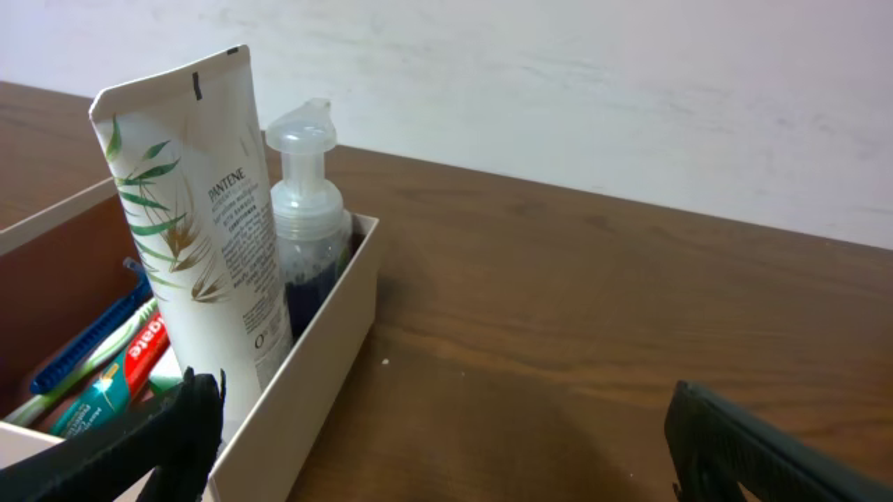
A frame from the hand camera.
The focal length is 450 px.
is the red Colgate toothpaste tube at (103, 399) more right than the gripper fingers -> No
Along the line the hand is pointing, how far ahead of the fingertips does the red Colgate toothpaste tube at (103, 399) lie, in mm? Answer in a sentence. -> Moving straight along its axis, the tool tip reaches the level of the red Colgate toothpaste tube at (103, 399) after 123 millimeters.
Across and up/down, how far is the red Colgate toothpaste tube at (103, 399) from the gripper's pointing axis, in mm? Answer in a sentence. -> To line the gripper up with the red Colgate toothpaste tube at (103, 399) in its own frame, it should move 193 millimeters left and 112 millimeters down.
